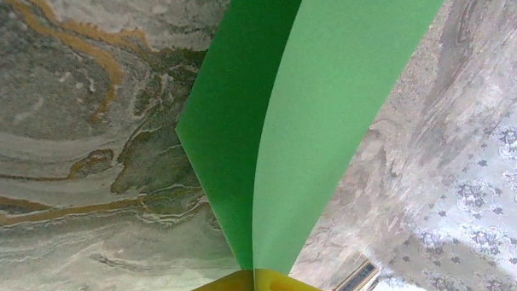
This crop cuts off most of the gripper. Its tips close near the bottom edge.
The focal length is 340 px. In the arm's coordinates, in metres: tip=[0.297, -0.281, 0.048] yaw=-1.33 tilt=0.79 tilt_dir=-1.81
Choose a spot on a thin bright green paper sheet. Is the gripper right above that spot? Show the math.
Thin bright green paper sheet: pixel (282, 107)
Spot straight below the gripper: (186, 216)
Gap right in the image ≈ 0.025 m
Gap up in the image ≈ 0.040 m
Image right, in the arm's axes = (cos(yaw), sin(yaw)) = (cos(-1.33), sin(-1.33)) = (0.238, -0.971)
Image up, in the arm's axes = (-sin(yaw), cos(yaw)) = (0.971, 0.238)
Move = gap right * image right + gap up * image up = 0.025 * (0.238, -0.971) + 0.040 * (0.971, 0.238) = (0.045, -0.015) m
Target = tip + move = (0.297, -0.281) + (0.045, -0.015) = (0.342, -0.296) m
Length of the move = sqrt(0.045^2 + (-0.015)^2) = 0.047 m
Lined up (within 0.02 m)? 0.047 >= 0.02, so no
